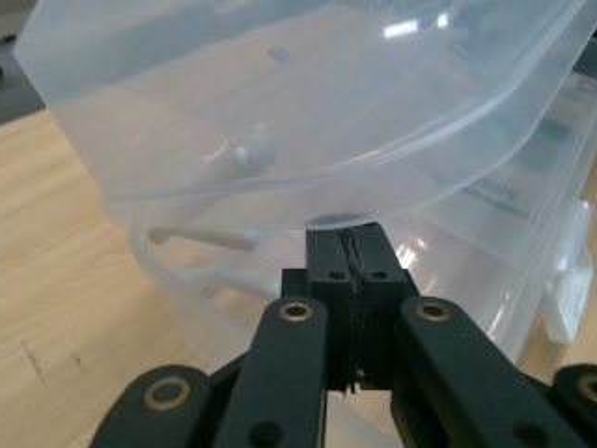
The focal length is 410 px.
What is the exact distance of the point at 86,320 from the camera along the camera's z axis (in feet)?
0.910

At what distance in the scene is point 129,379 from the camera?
252mm

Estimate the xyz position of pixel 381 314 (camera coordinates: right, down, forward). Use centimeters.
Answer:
(1.7, 1.9, 8.3)

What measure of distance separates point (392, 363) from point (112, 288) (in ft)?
0.866

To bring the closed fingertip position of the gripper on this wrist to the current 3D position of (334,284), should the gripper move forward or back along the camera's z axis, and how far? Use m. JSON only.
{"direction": "back", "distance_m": 0.029}

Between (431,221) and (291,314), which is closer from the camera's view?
(291,314)

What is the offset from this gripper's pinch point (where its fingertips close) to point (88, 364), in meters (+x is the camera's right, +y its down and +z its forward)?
(-0.144, 0.084, 0.144)

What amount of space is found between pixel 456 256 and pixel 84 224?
1.001ft

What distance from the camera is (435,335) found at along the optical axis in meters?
0.067

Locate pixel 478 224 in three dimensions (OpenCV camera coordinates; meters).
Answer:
(0.155, 0.001, 0.347)

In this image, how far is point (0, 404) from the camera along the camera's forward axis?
0.238 m

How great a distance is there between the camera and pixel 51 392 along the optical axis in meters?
0.244

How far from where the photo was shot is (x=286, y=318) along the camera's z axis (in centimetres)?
7.3

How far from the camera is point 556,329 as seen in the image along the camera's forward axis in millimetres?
239

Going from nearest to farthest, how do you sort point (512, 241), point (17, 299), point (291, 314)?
point (291, 314)
point (17, 299)
point (512, 241)

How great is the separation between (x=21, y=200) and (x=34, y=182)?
2.4 centimetres

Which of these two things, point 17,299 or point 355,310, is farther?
point 17,299

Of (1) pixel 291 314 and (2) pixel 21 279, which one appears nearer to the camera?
(1) pixel 291 314

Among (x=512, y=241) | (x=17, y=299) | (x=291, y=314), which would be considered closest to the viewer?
(x=291, y=314)

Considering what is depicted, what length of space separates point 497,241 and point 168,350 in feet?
0.879

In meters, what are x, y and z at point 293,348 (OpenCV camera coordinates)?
(-0.001, 0.020, 0.065)

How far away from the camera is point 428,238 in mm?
336

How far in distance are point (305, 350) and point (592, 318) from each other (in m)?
0.326

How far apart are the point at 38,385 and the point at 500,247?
0.346 meters

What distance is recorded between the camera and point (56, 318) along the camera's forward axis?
277 mm

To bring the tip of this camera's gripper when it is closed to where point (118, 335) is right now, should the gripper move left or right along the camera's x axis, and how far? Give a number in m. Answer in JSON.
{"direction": "left", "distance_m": 0.131}

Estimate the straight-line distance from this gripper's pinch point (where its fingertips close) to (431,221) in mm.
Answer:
258
